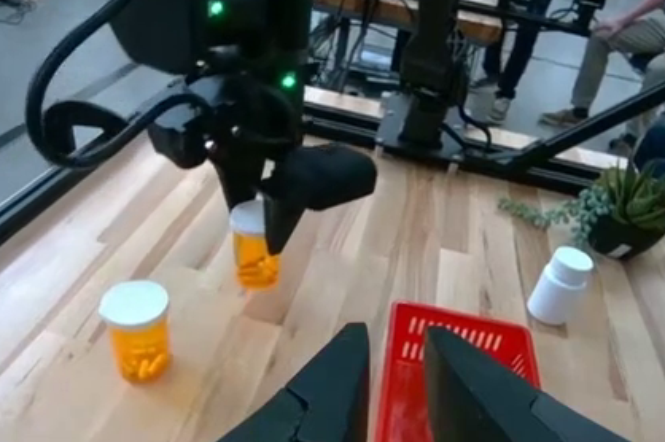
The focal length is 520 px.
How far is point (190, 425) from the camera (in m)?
0.36
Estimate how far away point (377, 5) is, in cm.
157.5
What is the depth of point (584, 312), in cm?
53.3
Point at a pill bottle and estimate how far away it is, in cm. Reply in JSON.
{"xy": [134, 301], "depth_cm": 35.7}
